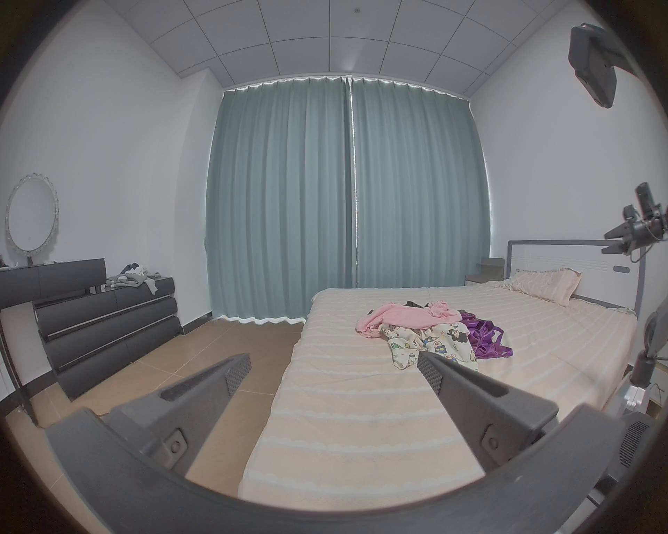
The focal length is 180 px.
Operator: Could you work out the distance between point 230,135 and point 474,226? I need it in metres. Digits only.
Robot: 3.04
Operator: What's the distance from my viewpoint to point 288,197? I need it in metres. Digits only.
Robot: 1.71
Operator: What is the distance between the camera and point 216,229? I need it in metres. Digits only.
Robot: 1.71
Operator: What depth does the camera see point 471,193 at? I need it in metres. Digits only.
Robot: 1.71
